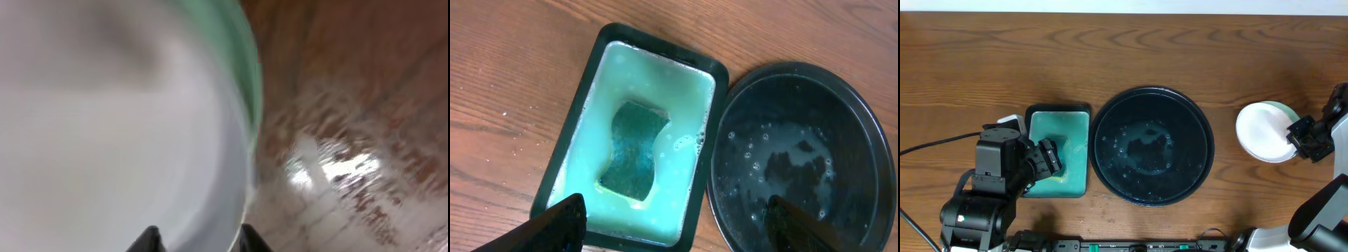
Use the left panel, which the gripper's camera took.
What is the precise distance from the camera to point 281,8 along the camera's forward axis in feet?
0.49

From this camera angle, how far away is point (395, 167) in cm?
17.9

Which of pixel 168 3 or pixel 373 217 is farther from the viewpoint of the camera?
pixel 373 217

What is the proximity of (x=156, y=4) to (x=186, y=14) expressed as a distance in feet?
0.05

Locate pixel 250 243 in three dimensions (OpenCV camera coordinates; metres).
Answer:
(0.007, 0.031, 0.080)

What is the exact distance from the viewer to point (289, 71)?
6.30 inches

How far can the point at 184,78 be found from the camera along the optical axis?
0.15m

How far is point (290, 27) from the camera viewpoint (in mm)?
153

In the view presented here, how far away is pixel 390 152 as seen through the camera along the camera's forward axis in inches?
6.92

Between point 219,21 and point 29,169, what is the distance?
13.7 centimetres

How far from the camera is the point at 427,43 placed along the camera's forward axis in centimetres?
15.9

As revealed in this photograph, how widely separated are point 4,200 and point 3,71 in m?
0.08

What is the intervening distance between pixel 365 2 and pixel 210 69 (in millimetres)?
79

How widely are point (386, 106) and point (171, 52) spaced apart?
11.6 centimetres

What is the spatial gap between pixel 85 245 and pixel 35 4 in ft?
0.46

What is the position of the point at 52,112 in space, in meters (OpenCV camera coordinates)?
(-0.090, -0.007, 0.150)

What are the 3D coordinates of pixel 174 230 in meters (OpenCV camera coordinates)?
(-0.031, 0.065, 0.184)

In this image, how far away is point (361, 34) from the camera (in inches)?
6.14

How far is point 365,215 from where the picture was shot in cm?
18.9
